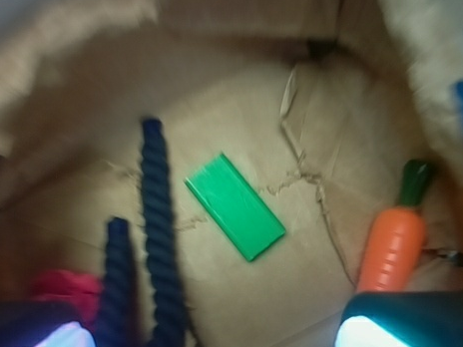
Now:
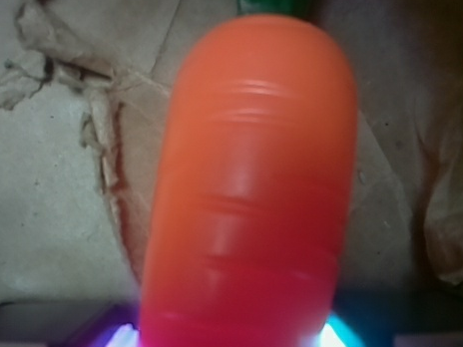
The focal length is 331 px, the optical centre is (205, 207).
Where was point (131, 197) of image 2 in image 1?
[327, 215]
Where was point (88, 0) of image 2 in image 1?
[312, 153]
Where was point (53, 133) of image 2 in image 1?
[302, 194]
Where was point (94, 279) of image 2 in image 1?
[315, 239]
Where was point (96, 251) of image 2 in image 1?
[315, 231]
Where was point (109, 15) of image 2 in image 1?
[319, 158]
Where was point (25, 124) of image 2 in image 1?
[294, 191]
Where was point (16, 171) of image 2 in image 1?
[291, 205]
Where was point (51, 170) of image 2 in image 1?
[302, 206]
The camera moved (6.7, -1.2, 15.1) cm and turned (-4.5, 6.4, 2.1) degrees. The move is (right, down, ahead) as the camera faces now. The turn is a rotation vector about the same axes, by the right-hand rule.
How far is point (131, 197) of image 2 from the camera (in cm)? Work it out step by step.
In image 1: (327, 215)
Lens distortion: small
Corrected for the turn = (327, 215) rotated by (4.5, -6.4, -2.1) degrees = (286, 185)
Parallax in x = 286 − 131 = 155 px
Pixels from centre = 286 − 205 = 81 px
Depth = (focal length × move right − pixels from centre × move ahead) / parallax = (331 × 6.7 − 81 × 15.1) / 155 = (2217.7 − 1223.1) / 155 = 994.6 / 155 = 6.4 cm
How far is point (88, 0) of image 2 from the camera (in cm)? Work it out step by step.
In image 1: (312, 153)
Lens distortion: too large to triangulate
Depth ≈ 6.3 cm
